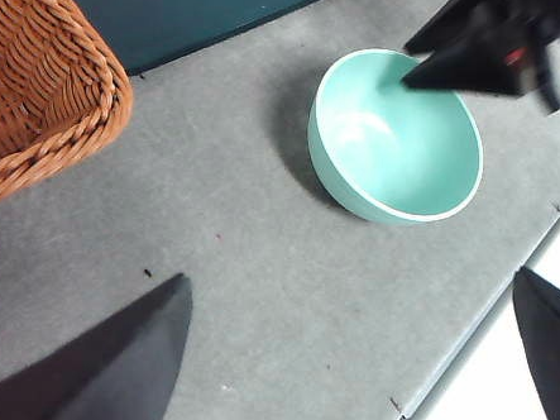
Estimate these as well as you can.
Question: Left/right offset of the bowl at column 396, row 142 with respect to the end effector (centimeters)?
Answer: 3.0 to the right

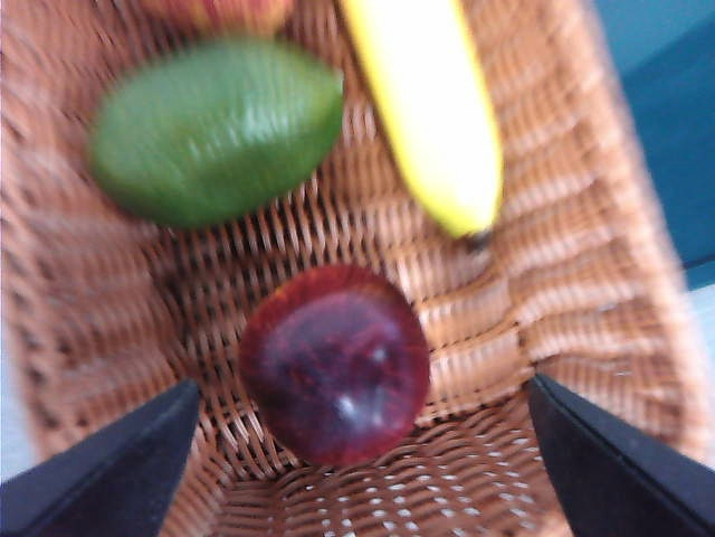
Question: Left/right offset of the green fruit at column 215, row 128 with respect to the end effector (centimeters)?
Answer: 4.7 to the left

